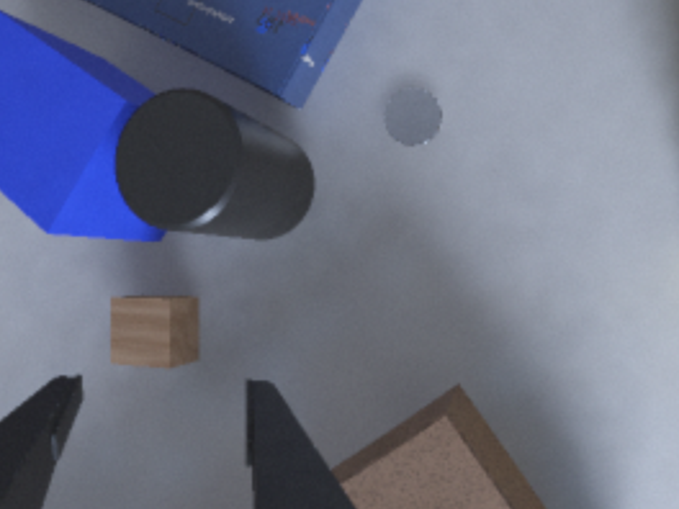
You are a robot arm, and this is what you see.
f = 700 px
From the viewpoint of this photo, the block at (x=155, y=330) is 20.9 cm away.
From the lens, the coin at (x=412, y=116) is about 21.1 cm away.
By my estimate, the cylinder at (x=209, y=168) is 16.0 cm from the camera.
Looking at point (x=158, y=62) and point (x=603, y=497), the one further back is point (x=158, y=62).
Along the camera's viewing axis, point (x=55, y=188) is 17.1 cm out.
As the crow flies, the coin at (x=412, y=116) to the cylinder at (x=209, y=168) is 7.7 cm.
